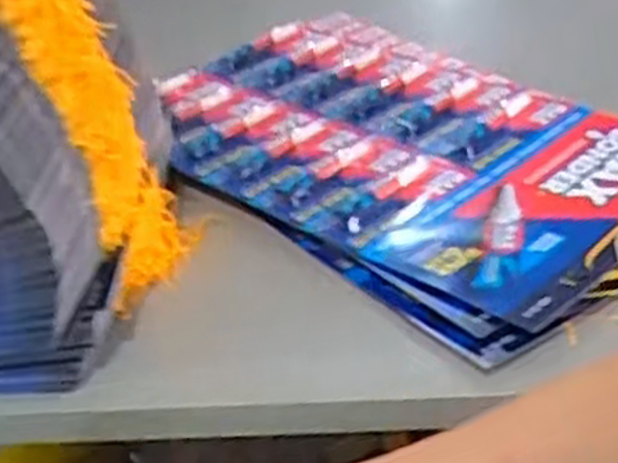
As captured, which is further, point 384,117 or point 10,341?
point 384,117

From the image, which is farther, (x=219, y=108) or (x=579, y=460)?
(x=219, y=108)

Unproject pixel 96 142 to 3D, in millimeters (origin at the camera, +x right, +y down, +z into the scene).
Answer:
(-121, -51, 596)

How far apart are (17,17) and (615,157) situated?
15.10 inches

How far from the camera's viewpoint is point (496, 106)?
0.748m

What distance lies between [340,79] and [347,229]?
0.752 feet

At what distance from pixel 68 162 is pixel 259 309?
0.138 metres

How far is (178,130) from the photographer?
0.782 metres

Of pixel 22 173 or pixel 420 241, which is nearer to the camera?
pixel 22 173

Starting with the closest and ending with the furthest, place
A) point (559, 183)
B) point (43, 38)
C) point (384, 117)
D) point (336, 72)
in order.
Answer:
point (43, 38) < point (559, 183) < point (384, 117) < point (336, 72)

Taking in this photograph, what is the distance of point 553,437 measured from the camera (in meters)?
0.393

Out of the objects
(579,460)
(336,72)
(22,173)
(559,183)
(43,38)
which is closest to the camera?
(579,460)

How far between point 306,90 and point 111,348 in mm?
319

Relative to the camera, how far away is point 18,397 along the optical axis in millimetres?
566

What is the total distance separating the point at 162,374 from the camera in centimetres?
56.9

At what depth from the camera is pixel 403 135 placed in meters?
0.728

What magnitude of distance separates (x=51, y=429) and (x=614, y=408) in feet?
1.020

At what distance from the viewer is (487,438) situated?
1.343ft

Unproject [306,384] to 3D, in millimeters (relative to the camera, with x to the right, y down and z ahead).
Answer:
(-1, 83, 543)

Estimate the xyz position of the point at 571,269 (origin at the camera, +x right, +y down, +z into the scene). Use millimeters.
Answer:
(151, 22, 564)

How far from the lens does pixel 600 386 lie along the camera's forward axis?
393 millimetres

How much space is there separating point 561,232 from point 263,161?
0.231 m

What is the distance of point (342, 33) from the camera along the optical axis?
3.003 ft
